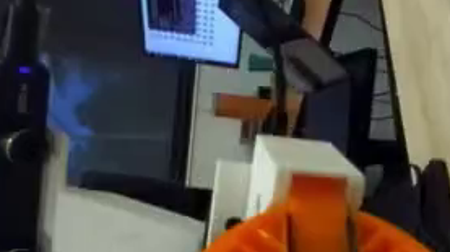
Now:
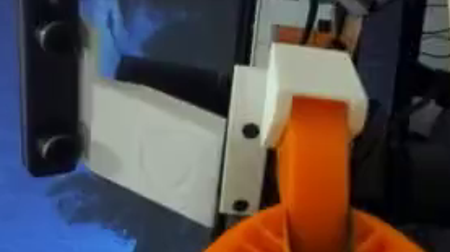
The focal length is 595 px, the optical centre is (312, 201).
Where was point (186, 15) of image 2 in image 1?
[123, 83]
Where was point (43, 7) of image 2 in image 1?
[10, 115]
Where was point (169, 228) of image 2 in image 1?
out of view
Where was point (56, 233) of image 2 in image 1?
out of view
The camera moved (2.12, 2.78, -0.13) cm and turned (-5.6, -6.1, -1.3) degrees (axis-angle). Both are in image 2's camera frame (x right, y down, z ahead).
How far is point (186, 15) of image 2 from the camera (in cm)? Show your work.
Match in image 1: (123, 83)
Lens distortion: small
Without the rotation = (123, 83) rotated by (5.6, 6.1, 1.3) degrees = (190, 22)
Parallax in y = 22 - 15 = 7 px, too small to triangulate
Estimated depth ≈ 250.8 cm
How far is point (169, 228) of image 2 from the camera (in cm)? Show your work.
Match in image 1: out of view, so can't triangulate
Estimated depth ≈ 223.8 cm
